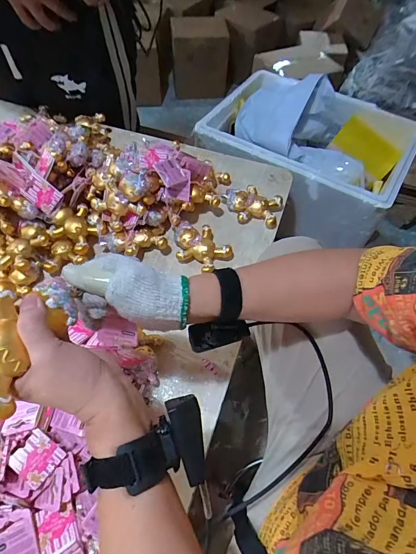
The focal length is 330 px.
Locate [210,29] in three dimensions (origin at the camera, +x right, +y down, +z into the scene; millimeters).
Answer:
(12, -1527, 2008)

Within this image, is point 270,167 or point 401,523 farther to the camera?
point 270,167

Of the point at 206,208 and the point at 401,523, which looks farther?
the point at 206,208

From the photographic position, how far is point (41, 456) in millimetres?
387

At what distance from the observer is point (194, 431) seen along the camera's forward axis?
293 millimetres

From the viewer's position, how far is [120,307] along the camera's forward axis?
30.2 cm

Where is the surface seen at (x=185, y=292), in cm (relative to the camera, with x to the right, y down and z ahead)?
(-2.1, 1.5, 31.5)

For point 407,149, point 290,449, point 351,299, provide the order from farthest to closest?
point 407,149, point 290,449, point 351,299

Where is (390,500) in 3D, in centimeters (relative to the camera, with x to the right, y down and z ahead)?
(11.3, 13.8, 20.1)

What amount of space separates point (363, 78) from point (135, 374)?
8.187ft

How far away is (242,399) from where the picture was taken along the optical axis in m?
1.16

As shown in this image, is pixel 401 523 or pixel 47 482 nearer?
pixel 401 523

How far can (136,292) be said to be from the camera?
0.30 metres

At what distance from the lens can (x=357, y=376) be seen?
0.54m

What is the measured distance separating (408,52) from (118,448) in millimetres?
2484

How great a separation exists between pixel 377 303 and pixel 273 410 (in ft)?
0.74

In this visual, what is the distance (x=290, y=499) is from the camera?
36.9 cm

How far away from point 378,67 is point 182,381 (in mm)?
2414

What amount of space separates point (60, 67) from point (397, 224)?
1586 mm

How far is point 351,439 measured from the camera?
29.8cm

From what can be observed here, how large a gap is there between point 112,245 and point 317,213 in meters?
0.51

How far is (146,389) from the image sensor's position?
1.568ft

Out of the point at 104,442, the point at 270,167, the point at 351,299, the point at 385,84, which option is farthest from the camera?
the point at 385,84
